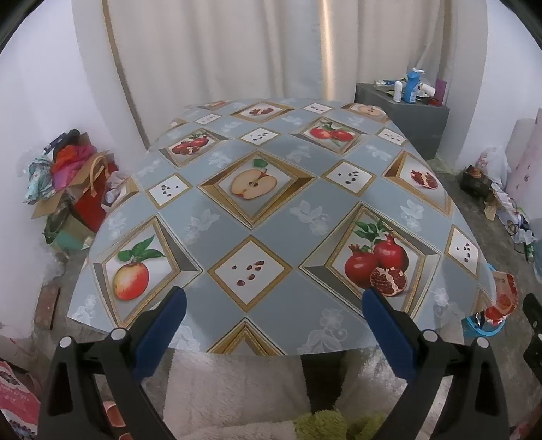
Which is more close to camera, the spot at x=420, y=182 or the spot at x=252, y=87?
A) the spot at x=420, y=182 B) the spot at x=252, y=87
A
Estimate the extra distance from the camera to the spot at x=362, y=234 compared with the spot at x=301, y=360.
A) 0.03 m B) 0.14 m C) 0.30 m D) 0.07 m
D
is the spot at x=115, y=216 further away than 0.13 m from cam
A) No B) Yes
B
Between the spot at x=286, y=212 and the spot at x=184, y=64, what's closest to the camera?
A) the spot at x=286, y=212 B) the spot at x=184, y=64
A
